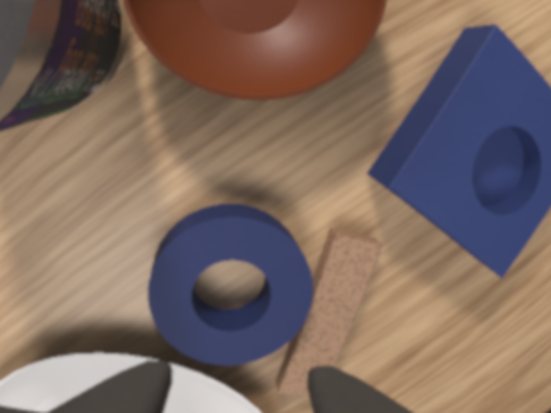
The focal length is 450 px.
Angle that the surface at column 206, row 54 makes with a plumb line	48°
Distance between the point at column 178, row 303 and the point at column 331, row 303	67 mm
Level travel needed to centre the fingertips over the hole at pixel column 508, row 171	126 mm
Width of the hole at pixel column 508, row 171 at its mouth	39 mm
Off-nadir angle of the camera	19°
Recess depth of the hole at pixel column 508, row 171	13 mm
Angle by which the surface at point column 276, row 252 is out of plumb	90°
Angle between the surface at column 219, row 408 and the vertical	69°
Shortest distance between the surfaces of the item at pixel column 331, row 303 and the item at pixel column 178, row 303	3 mm
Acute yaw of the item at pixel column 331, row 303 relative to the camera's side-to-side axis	74°
